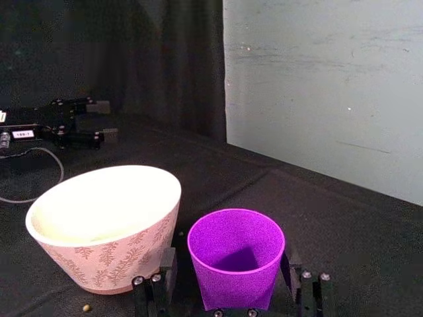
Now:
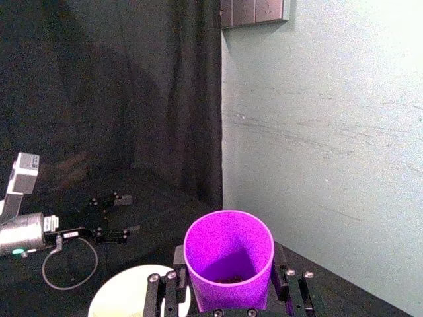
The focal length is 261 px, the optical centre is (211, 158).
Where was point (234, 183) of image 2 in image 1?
[239, 131]
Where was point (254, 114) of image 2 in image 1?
[261, 42]
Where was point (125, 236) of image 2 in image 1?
[96, 137]
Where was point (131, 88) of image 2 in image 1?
[116, 11]
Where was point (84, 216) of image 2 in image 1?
[42, 114]
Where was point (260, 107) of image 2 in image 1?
[268, 31]
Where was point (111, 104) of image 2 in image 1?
[93, 29]
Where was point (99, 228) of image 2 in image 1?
[61, 126]
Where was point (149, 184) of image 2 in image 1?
[141, 124]
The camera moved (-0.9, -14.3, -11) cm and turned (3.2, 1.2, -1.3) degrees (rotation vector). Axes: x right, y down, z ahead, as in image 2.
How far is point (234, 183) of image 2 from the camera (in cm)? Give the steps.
In image 1: (239, 131)
Lens distortion: small
With the camera's turn undone = (239, 131) rotated by (-3.2, -1.2, 1.3) degrees = (234, 146)
Disparity in y = 146 - 183 = -37 px
Pixels from centre = 146 - 158 = -12 px
Depth = (focal length · move down - pixels from centre · move ahead) / disparity = (261 · (-14.3) - (-12) · (-11)) / (-37) = (-3732.3 - 132) / (-37) = -3864.3 / (-37) = 104.4 cm
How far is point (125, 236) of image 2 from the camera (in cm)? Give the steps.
In image 1: (96, 137)
Lens distortion: small
With the camera's turn undone = (96, 137) rotated by (-3.2, -1.2, 1.3) degrees = (90, 149)
Disparity in y = 149 - 236 = -87 px
Pixels from centre = 149 - 158 = -9 px
Depth = (focal length · move down - pixels from centre · move ahead) / disparity = (261 · (-14.3) - (-9) · (-11)) / (-87) = (-3732.3 - 99) / (-87) = -3831.3 / (-87) = 44.0 cm
